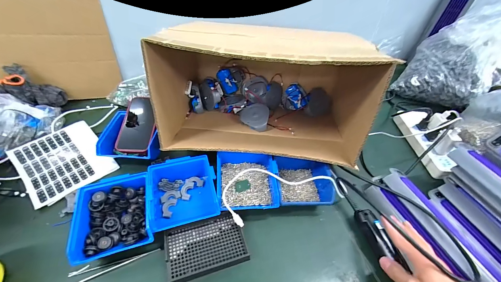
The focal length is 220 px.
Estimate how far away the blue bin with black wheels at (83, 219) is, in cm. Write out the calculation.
Opposite edges: (145, 172), (70, 265)
True size ≈ 21.4 cm
Apparent size = √((145 - 70)² + (265 - 172)²) = 119 px
Distance = focal length · true size / apparent size = 220 · 21.4 / 119 = 39.6 cm
